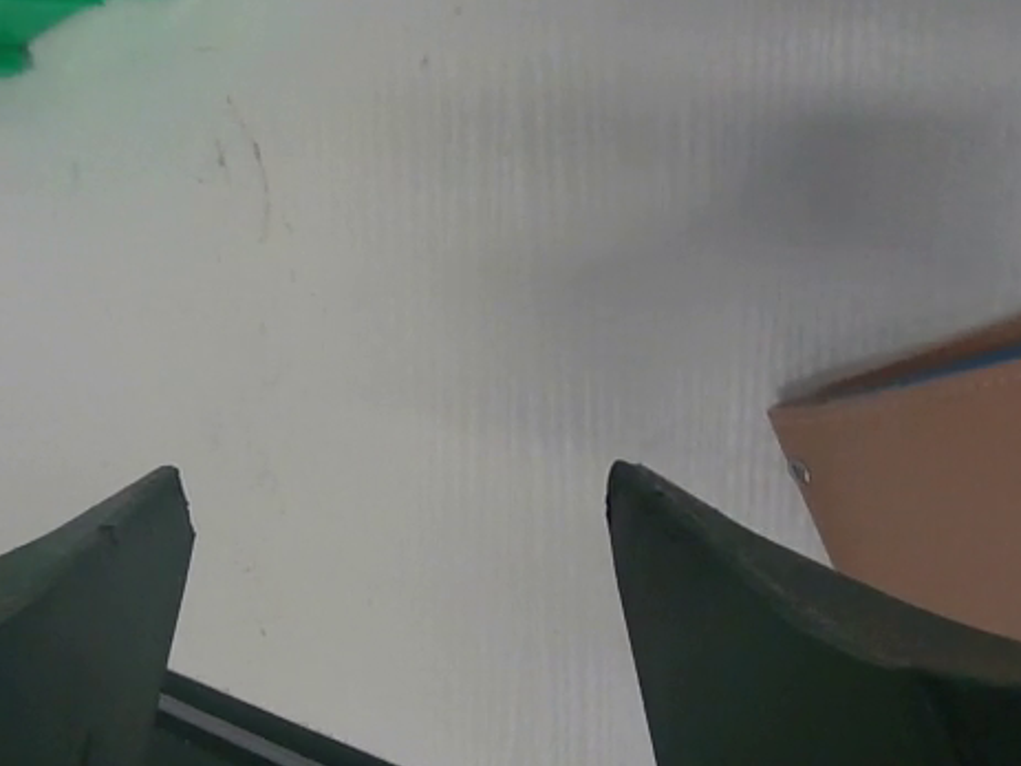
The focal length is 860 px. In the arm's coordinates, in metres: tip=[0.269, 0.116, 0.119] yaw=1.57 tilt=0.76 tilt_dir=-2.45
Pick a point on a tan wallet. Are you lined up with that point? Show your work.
Tan wallet: pixel (958, 491)
Where the gripper would land if lowered vertically: (635, 316)
Gap right in the image ≈ 0.086 m
Gap up in the image ≈ -0.027 m
Image right, in the arm's axes = (cos(yaw), sin(yaw)) = (cos(1.57), sin(1.57)) = (0.001, 1.000)
Image up, in the arm's axes = (-sin(yaw), cos(yaw)) = (-1.000, 0.001)
Move = gap right × image right + gap up × image up = 0.086 × (0.001, 1.000) + (-0.027) × (-1.000, 0.001) = (0.027, 0.086) m
New position = tip + move = (0.269, 0.116) + (0.027, 0.086) = (0.296, 0.202) m
Distance to move = √(0.027² + 0.086²) = 0.090 m
Lined up (within 0.02 m)? 0.090 ≥ 0.02, so no
